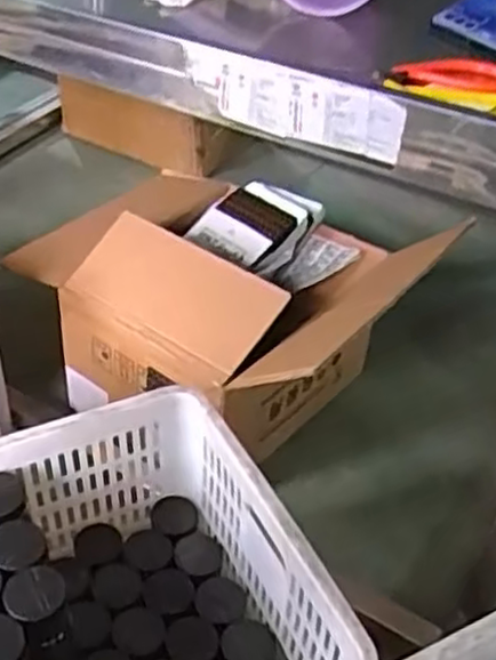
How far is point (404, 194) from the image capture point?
74.02 inches

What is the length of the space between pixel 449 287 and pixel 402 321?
12.6 centimetres

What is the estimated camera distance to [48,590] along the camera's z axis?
801 mm

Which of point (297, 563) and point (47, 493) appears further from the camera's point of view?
point (47, 493)

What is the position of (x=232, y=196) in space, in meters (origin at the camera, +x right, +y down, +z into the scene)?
(-0.029, -0.216, 1.372)

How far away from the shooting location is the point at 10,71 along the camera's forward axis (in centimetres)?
221.3

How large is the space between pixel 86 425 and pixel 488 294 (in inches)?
38.49

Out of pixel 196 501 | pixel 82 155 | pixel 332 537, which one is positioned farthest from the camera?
pixel 82 155

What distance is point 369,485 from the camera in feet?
4.296

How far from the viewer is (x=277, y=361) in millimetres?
1081

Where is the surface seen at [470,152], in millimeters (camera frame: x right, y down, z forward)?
(170, -136, 676)

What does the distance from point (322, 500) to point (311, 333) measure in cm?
31.9

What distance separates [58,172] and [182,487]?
3.471 feet

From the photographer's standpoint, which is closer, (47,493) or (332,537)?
(47,493)

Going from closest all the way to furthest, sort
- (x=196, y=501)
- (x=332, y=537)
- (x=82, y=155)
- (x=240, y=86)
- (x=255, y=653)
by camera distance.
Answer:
1. (x=240, y=86)
2. (x=255, y=653)
3. (x=196, y=501)
4. (x=332, y=537)
5. (x=82, y=155)

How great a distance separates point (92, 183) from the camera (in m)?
1.793

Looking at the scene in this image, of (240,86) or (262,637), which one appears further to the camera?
(262,637)

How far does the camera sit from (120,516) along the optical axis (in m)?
1.073

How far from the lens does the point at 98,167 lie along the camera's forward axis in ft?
6.100

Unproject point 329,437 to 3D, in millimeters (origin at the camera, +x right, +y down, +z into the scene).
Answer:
(133, 182, 1373)

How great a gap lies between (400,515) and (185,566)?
0.423m

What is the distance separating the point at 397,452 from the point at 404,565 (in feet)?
0.658

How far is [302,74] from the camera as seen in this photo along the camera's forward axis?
700 millimetres
